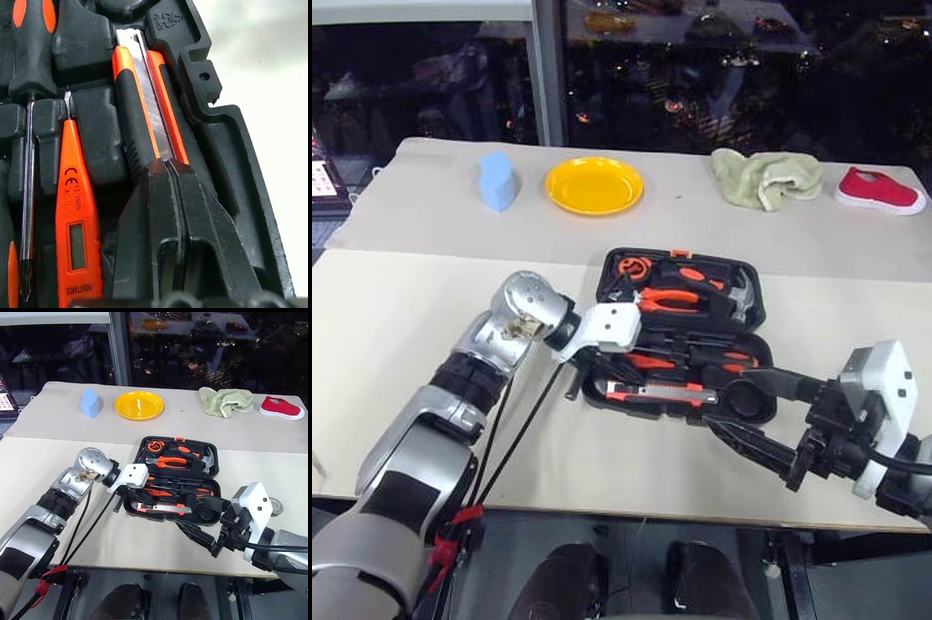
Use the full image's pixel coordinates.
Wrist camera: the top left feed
what is distance of the slim orange tester screwdriver at (72, 211) to the camera
Use millimeters. Answer in a sentence.
The slim orange tester screwdriver at (72, 211) lies at roughly 102 mm from the camera.

i need the depth for pixel (199, 201)
Use millimeters. Answer in a sentence.
The distance between the camera and pixel (199, 201) comes out to 69 mm.

Compute the depth of the orange-and-black utility knife at (144, 96) in camera coordinates. Use millimeters. Answer in a sentence.
The depth of the orange-and-black utility knife at (144, 96) is 124 mm.

